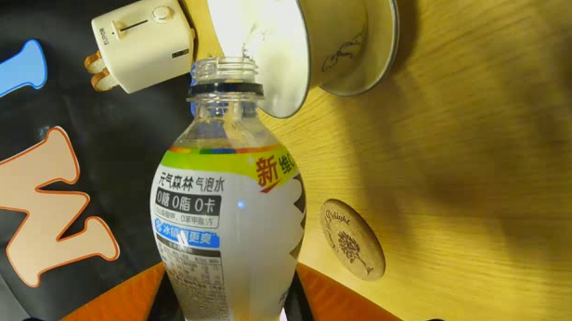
the surface at (167, 293) z-depth	10 centimetres
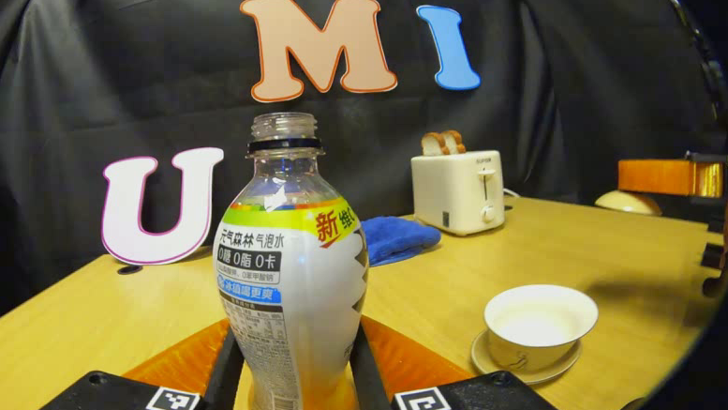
the surface at (200, 358) z-depth	8 centimetres
